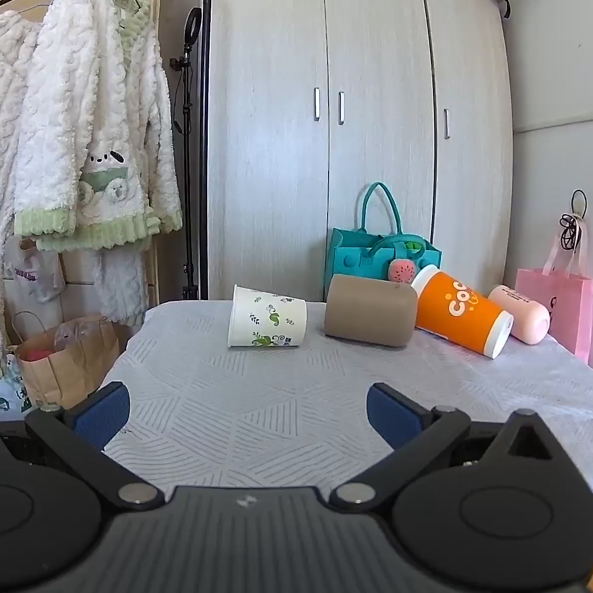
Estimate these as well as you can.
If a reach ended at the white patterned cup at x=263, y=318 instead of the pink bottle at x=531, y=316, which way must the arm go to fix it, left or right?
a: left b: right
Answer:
b
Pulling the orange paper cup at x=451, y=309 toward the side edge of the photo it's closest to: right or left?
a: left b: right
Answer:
b
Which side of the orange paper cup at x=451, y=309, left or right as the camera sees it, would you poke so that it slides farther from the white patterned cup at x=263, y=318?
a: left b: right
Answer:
a
